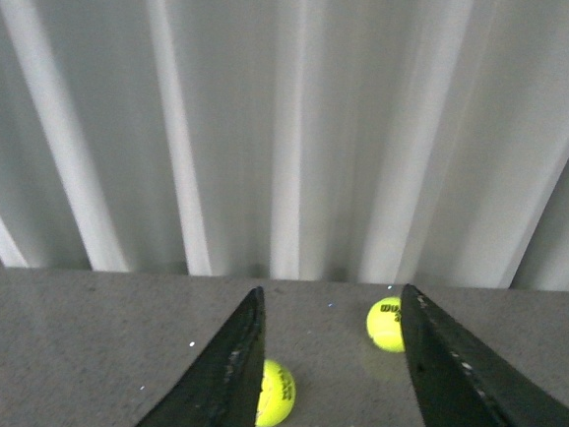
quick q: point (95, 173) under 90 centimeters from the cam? Yes
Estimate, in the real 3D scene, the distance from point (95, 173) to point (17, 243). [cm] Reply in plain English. ~18.7 centimeters
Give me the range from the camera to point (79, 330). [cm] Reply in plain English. 51.7 centimeters.
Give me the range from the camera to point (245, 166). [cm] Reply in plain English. Around 52.9 centimeters.
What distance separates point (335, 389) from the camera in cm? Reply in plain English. About 46.1 centimeters.
